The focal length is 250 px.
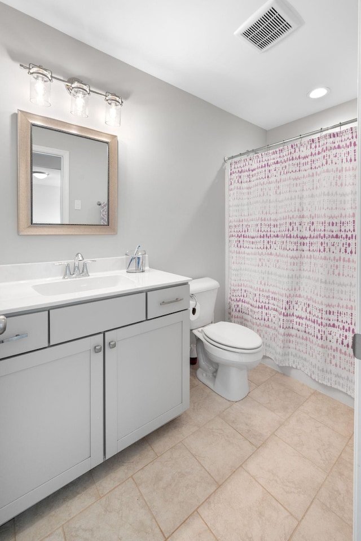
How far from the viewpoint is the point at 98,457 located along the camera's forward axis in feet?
3.94

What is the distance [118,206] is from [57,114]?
614 millimetres

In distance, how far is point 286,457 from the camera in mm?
1375

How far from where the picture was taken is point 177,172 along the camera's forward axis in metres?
2.07

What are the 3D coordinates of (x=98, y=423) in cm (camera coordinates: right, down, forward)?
(-38, 71, 119)

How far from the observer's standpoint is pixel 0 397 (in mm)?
936

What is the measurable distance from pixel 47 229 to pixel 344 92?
252 cm

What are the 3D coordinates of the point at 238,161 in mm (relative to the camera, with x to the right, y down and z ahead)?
(528, -995, 2330)

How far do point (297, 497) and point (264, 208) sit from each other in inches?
73.0

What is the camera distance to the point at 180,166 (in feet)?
6.84

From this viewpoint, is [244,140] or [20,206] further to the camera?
[244,140]

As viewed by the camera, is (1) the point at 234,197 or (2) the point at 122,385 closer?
(2) the point at 122,385

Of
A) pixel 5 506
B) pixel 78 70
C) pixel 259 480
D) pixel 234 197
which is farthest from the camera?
pixel 234 197

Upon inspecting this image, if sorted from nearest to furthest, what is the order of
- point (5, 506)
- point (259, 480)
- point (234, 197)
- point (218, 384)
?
point (5, 506) < point (259, 480) < point (218, 384) < point (234, 197)

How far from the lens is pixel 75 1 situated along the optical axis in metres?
1.30

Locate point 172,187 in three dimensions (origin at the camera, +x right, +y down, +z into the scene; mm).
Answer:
(-61, -672, 2053)

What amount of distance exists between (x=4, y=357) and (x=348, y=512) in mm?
1569

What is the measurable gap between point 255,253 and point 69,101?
1733 mm

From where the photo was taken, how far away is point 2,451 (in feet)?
3.12

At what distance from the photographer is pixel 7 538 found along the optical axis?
3.29 feet

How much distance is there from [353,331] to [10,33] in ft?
8.68

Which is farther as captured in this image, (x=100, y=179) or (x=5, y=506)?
(x=100, y=179)

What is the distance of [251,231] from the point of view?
2260 millimetres
